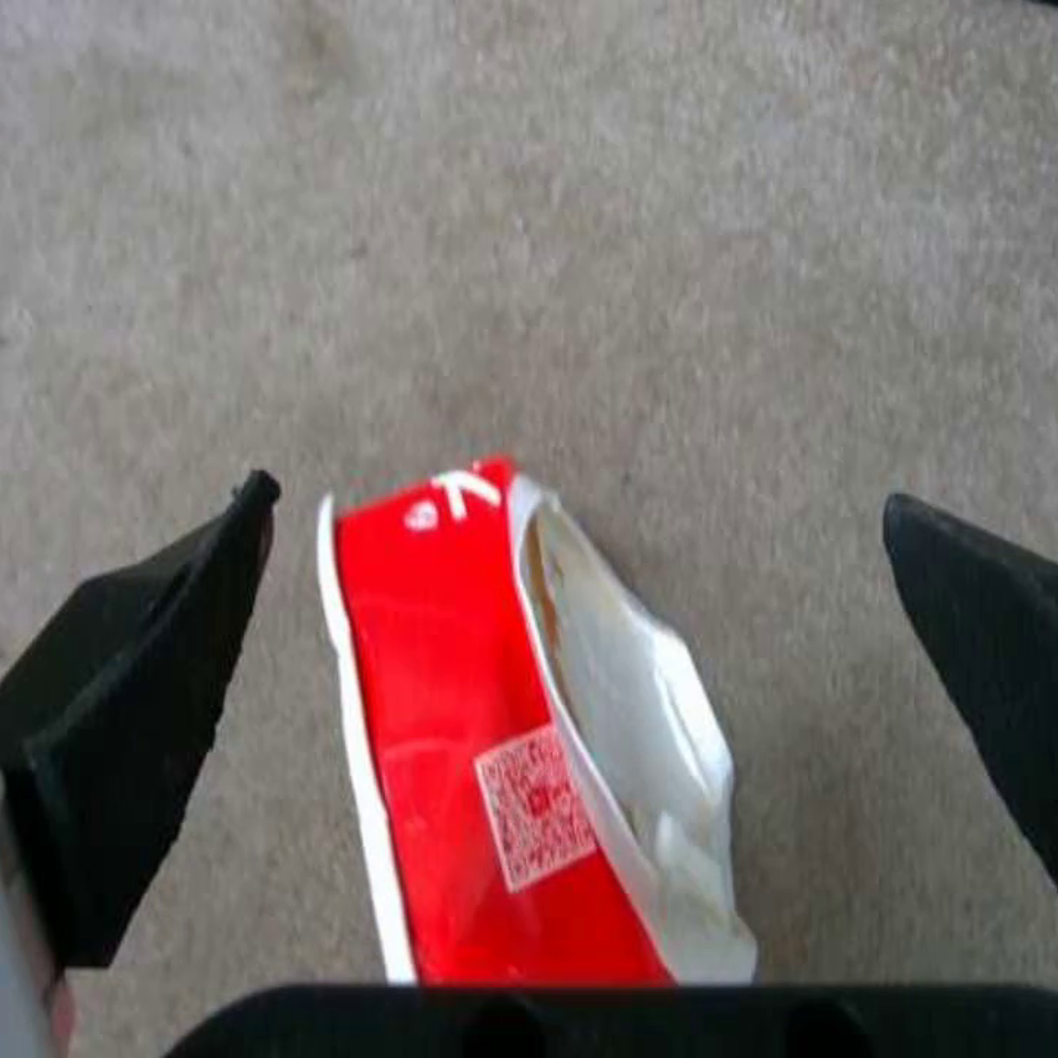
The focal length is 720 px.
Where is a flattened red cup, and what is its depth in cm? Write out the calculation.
Location: (482, 733)
Edge pixels: (348, 763), (709, 705)
Size in the image = √((709 - 348)² + (763 - 705)²) = 366 px
Real size ≈ 9.4 cm
Distance = focal length × real size / size in the image = 720 × 9.4 / 366 = 18.5 cm
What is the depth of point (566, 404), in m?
0.230
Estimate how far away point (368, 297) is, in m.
0.246
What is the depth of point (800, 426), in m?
0.226
